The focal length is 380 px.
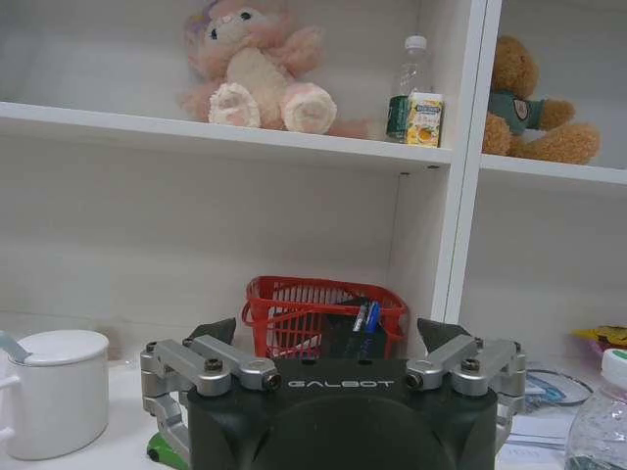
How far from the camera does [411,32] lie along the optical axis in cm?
69.8

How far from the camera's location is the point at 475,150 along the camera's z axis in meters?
0.487

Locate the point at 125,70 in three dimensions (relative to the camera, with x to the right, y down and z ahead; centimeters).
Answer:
(-32.9, -30.4, 68.3)

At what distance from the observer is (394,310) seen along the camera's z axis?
566mm

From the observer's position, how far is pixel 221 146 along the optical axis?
0.541 metres

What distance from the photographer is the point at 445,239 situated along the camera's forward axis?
19.60 inches

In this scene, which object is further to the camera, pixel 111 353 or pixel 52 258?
pixel 52 258

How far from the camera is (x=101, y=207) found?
2.319 feet

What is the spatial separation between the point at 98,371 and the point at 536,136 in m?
0.774

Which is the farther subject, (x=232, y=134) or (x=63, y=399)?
(x=232, y=134)

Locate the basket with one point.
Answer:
(323, 298)

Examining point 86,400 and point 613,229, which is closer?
point 86,400

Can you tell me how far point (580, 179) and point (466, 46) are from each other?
233 mm

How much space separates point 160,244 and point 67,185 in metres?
0.199

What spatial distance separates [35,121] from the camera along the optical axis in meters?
0.476

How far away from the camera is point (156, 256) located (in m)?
0.720

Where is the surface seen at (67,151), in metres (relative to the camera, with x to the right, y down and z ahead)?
(-0.442, -0.160, 0.694)

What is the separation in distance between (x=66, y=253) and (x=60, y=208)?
8.5 centimetres
